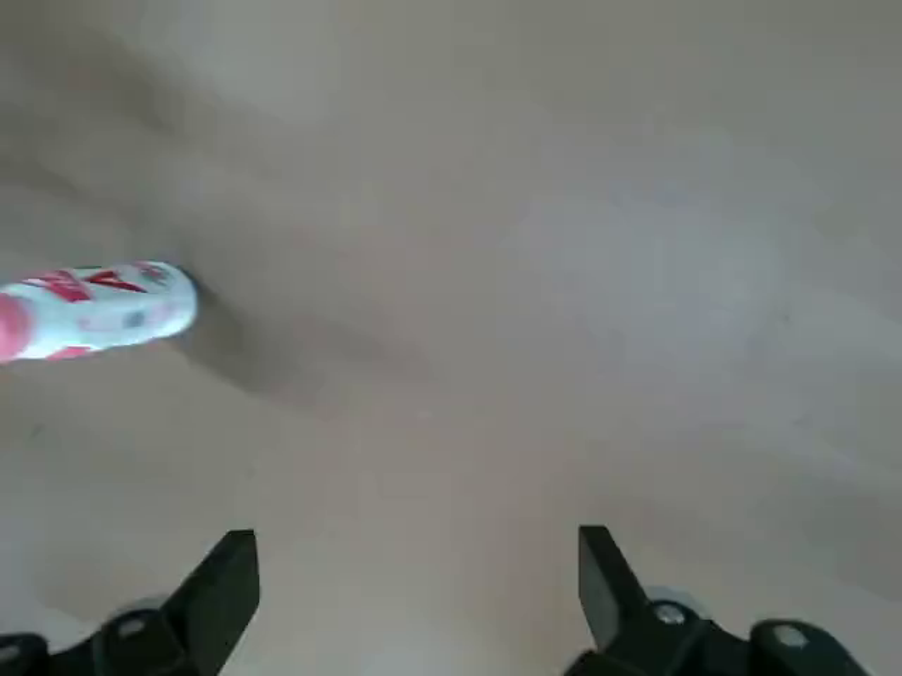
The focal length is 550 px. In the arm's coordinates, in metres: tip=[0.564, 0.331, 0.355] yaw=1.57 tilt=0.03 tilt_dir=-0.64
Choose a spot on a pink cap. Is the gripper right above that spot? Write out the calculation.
Pink cap: at (14, 316)
Going straight down, the gripper lands at: (452, 345)
Error right in the picture ~ -0.240 m
Error up in the picture ~ 0.049 m
Picture right, in the arm's axes = (cos(yaw), sin(yaw)) = (cos(1.57), sin(1.57)) = (0.001, 1.000)
Picture up, in the arm's axes = (-sin(yaw), cos(yaw)) = (-1.000, 0.001)
Move = error right * picture right + error up * picture up = -0.240 * (0.001, 1.000) + 0.049 * (-1.000, 0.001) = (-0.049, -0.240) m
Goal = tip + move = (0.564, 0.331) + (-0.049, -0.240) = (0.515, 0.091) m
Length of the move = sqrt((-0.049)**2 + (-0.240)**2) = 0.245 m
Lined up (within 0.02 m)? 0.245 >= 0.02, so no
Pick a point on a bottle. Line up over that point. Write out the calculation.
Bottle: at (66, 313)
Going straight down, the gripper lands at: (452, 345)
Error right in the picture ~ -0.234 m
Error up in the picture ~ 0.047 m
Picture right, in the arm's axes = (cos(yaw), sin(yaw)) = (cos(1.57), sin(1.57)) = (0.001, 1.000)
Picture up, in the arm's axes = (-sin(yaw), cos(yaw)) = (-1.000, 0.001)
Move = error right * picture right + error up * picture up = -0.234 * (0.001, 1.000) + 0.047 * (-1.000, 0.001) = (-0.047, -0.234) m
Goal = tip + move = (0.564, 0.331) + (-0.047, -0.234) = (0.517, 0.097) m
Length of the move = sqrt((-0.047)**2 + (-0.234)**2) = 0.239 m
Lined up before moving (within 0.02 m)? 0.239 >= 0.02, so no
